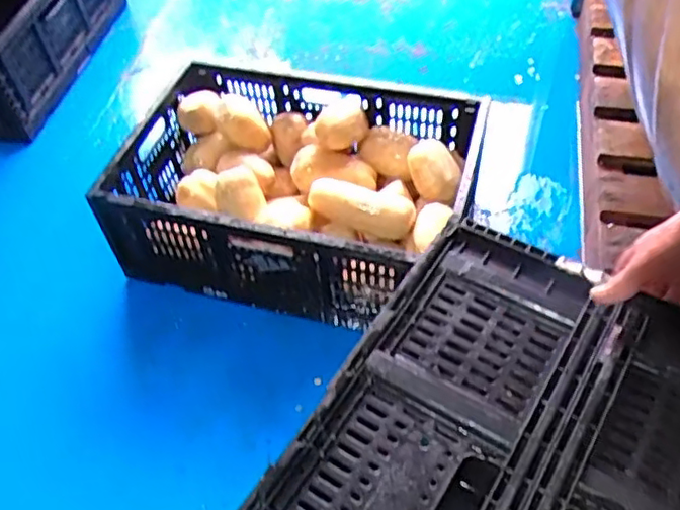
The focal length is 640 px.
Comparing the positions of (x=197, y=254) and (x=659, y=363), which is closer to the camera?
(x=659, y=363)

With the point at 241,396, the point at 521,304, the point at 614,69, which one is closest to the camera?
the point at 521,304

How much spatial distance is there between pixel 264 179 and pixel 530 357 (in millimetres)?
772

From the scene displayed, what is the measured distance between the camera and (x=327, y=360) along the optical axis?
113.7 centimetres

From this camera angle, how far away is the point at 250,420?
1.057 meters

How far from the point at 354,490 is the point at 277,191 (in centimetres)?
84.6

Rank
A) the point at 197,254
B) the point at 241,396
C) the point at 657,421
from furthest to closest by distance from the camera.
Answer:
the point at 197,254, the point at 241,396, the point at 657,421

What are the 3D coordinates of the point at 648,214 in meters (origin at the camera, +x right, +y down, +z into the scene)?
(0.535, -0.071, 1.117)

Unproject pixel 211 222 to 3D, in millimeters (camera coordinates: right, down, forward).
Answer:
(-212, -54, 1065)

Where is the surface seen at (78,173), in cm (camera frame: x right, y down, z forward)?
(-64.5, -20.1, 158.5)

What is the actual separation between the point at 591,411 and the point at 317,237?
0.537 metres

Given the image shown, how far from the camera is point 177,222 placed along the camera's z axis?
1.108m

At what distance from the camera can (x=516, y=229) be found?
4.335 ft

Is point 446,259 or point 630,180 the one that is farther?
point 630,180

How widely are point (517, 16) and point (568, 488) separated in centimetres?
157.9

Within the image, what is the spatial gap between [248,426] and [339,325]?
0.823 ft

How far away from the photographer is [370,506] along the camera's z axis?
1.791 ft

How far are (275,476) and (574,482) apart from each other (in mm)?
252

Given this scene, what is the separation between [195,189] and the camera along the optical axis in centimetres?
122.9

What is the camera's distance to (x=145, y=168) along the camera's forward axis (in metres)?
1.322

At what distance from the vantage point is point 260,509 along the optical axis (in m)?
0.543

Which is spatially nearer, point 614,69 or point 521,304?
point 521,304

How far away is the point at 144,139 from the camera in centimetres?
134.8
